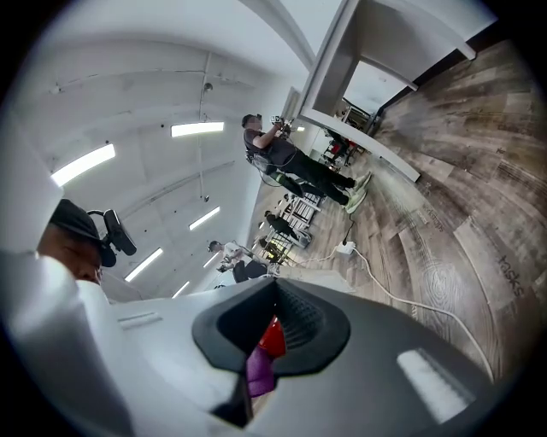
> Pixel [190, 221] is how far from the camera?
4.08 meters.
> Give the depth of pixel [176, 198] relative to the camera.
3.07 meters.
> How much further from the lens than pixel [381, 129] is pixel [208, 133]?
1.22 meters.
